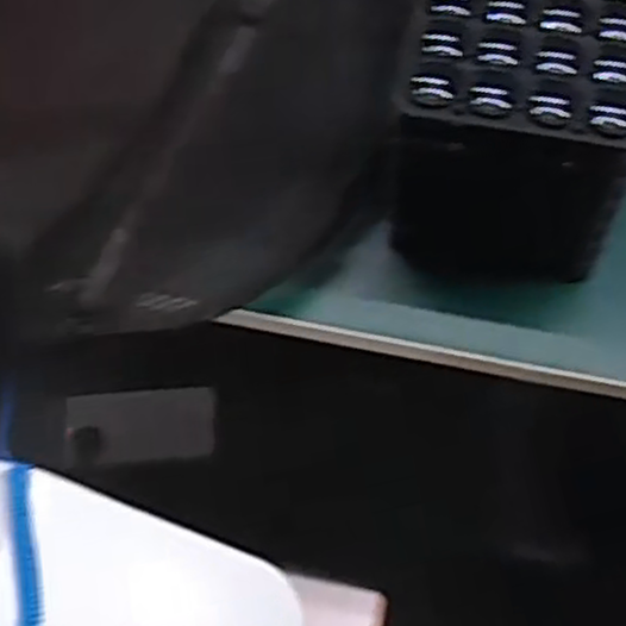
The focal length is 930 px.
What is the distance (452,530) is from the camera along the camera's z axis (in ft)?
3.542

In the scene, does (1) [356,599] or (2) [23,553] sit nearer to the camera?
(2) [23,553]

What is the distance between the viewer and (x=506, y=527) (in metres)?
1.027

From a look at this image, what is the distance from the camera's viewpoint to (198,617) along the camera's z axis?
0.462 meters

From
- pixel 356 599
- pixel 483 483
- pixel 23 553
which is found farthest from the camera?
pixel 483 483

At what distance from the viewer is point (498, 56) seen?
369mm

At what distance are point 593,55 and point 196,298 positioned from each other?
0.204 m

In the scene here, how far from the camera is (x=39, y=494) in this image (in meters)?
0.427

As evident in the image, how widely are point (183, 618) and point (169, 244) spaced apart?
176 mm

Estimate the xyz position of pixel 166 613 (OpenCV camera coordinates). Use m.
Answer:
(-0.068, 0.139, 0.452)

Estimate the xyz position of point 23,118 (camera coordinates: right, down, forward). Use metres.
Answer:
(-0.143, -0.097, 0.464)

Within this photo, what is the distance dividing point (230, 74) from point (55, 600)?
0.843 ft

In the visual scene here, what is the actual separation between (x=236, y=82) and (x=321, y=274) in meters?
0.107

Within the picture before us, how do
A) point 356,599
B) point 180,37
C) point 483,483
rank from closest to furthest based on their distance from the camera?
point 180,37
point 356,599
point 483,483

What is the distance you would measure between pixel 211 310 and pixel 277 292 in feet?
0.113

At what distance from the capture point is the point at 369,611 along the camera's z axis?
592 mm

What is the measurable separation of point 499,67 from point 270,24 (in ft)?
0.489

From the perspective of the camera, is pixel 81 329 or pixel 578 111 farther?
pixel 81 329

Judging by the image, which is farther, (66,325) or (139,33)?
(139,33)

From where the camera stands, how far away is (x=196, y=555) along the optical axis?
46.9 centimetres

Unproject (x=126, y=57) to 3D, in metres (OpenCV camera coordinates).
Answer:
(-0.096, -0.132, 0.479)

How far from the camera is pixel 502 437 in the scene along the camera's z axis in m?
1.020

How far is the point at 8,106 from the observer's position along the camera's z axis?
465mm
